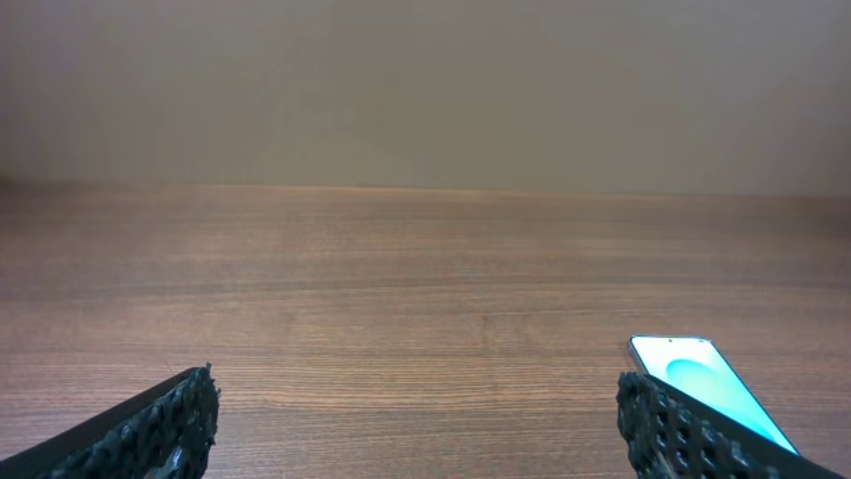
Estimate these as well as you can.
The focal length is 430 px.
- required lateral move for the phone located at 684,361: Right
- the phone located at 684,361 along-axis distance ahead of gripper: 19 cm
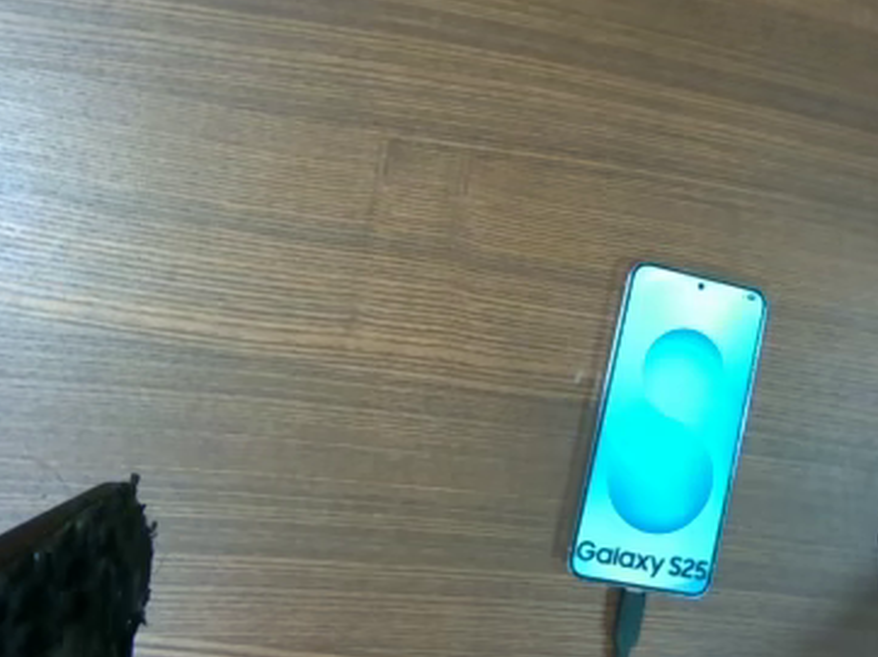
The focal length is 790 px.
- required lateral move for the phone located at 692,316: Right
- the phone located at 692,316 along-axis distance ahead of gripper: 25 cm
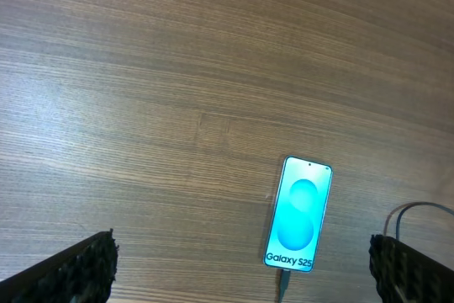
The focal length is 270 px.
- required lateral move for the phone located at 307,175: Right
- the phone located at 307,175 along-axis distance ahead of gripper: 25 cm
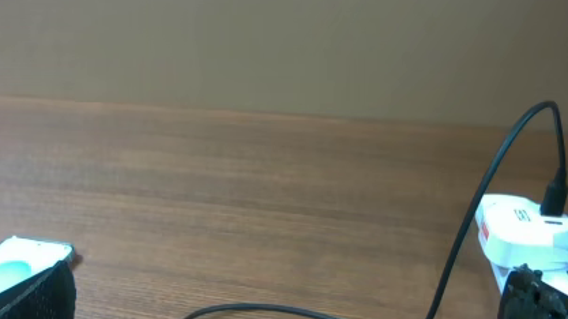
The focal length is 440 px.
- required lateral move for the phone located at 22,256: Left
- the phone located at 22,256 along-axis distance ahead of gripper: 21 cm
